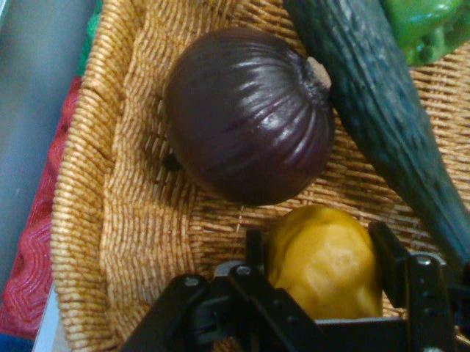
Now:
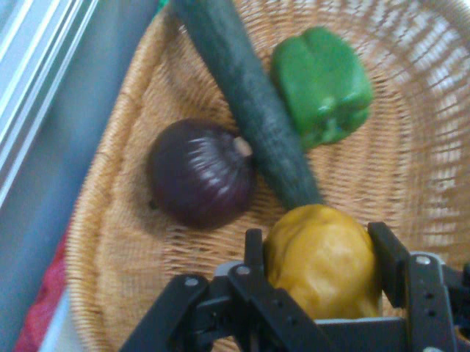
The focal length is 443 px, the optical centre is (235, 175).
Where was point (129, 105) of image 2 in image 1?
[126, 7]
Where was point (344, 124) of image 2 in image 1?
[450, 34]
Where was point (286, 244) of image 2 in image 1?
moved
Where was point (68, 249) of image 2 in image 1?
[51, 251]
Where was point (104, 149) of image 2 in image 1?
[93, 83]
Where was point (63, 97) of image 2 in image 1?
[19, 14]
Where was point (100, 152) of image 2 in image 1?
[86, 86]
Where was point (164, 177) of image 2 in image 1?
[198, 128]
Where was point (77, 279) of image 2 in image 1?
[71, 300]
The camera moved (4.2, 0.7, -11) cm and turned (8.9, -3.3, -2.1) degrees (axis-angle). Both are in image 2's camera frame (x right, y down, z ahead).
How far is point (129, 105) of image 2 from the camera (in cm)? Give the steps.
Same point in image 1: (126, 7)
Lens distortion: small
Without the rotation = (126, 7) rotated by (-8.9, 3.3, 2.1) degrees = (162, 80)
Disparity in x = 162 - 129 = 33 px
Pixels from centre = 162 - 235 = -73 px
Depth = (focal length · move right - pixels from centre · move ahead) / disparity = (443 · 4.2 - (-73) · (-11)) / 33 = (1860.6 - 803) / 33 = 1057.6 / 33 = 32.0 cm
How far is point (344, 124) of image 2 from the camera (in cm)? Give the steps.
Same point in image 1: (450, 34)
Lens distortion: small
Without the rotation = (450, 34) rotated by (-8.9, 3.3, 2.1) degrees = (478, 112)
Disparity in x = 478 - 344 = 134 px
Pixels from centre = 478 - 235 = 243 px
Depth = (focal length · move right - pixels from centre · move ahead) / disparity = (443 · 4.2 - 243 · (-11)) / 134 = (1860.6 - (-2673)) / 134 = 4533.6 / 134 = 33.8 cm
